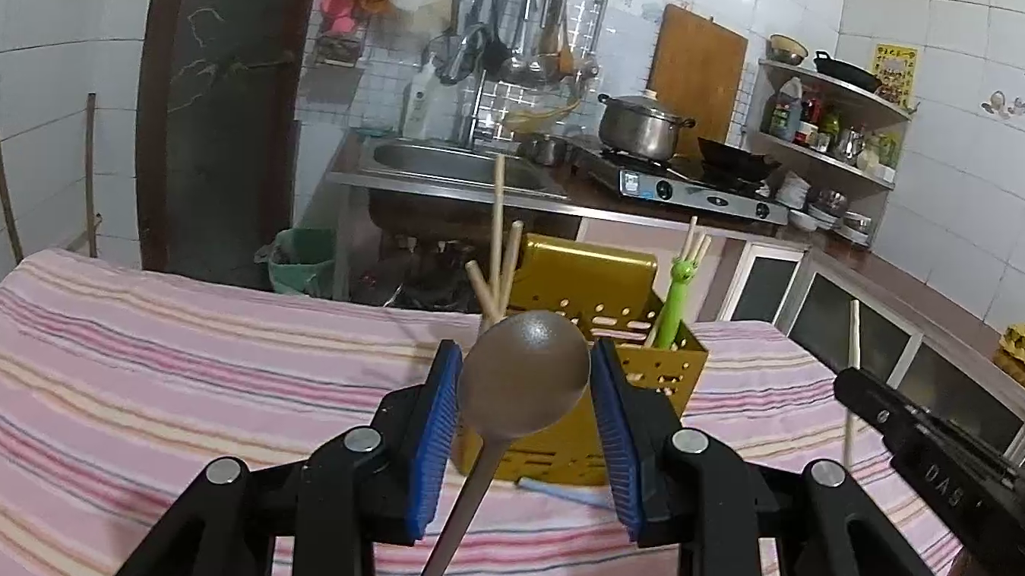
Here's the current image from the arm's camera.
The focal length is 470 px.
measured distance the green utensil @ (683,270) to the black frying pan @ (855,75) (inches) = 72.6
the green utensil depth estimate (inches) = 13.2
